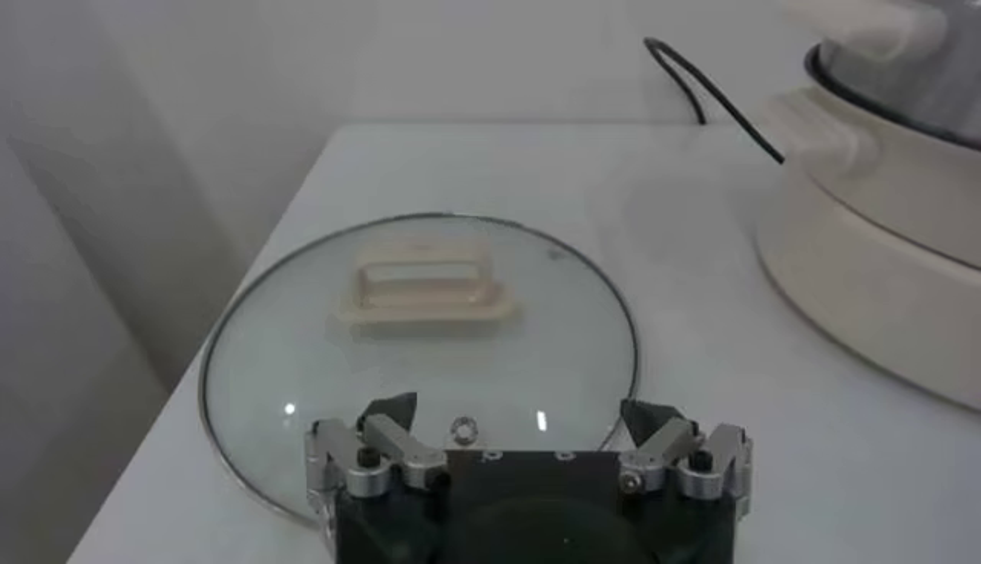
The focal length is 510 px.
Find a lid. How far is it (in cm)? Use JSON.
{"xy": [445, 305], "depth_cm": 31.9}
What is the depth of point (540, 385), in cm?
30.8
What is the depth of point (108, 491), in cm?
61.6
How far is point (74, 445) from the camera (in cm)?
56.3
